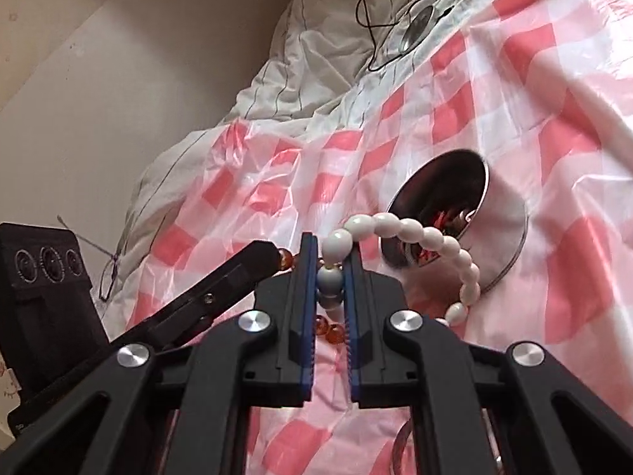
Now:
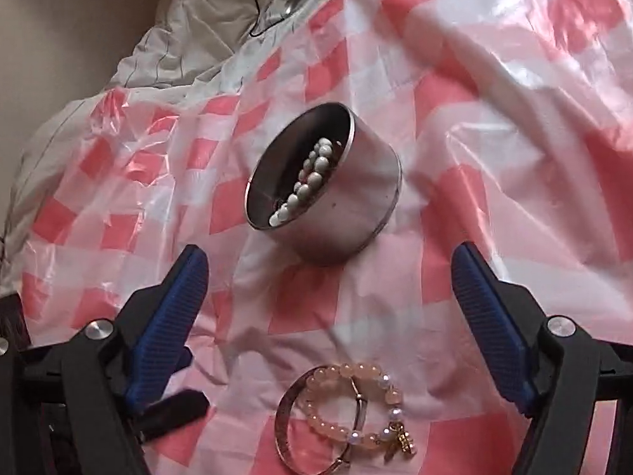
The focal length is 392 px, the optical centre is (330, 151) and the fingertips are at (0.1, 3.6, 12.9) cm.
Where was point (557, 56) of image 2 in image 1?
out of view
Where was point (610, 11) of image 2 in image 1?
out of view
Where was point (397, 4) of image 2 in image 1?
[519, 49]
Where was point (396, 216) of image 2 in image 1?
[522, 259]
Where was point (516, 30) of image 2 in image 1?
out of view
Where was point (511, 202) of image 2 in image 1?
[629, 252]
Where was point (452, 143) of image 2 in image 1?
[579, 194]
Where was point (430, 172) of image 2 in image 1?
[558, 220]
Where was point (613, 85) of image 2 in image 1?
out of view
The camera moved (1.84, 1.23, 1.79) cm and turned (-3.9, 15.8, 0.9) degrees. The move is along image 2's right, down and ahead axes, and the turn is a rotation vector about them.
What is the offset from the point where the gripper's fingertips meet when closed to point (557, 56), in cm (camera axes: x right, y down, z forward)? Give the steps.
In image 1: out of view, so can't triangulate
Depth by eye ≈ 17.2 cm
Right of the camera ≈ 11.6 cm
Down from the camera ≈ -4.9 cm
From the fingertips = (right, down, depth) − fingertips = (11.6, -4.9, 17.2) − (0.1, 3.6, 12.9) = (11.5, -8.5, 4.3) cm
Between the fingers? no
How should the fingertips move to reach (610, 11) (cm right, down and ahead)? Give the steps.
In image 1: out of view, so can't triangulate
Depth by eye ≈ 15.6 cm
Right of the camera ≈ 14.7 cm
Down from the camera ≈ -7.3 cm
From the fingertips = (right, down, depth) − fingertips = (14.7, -7.3, 15.6) − (0.1, 3.6, 12.9) = (14.6, -10.9, 2.7) cm
Between the fingers? no
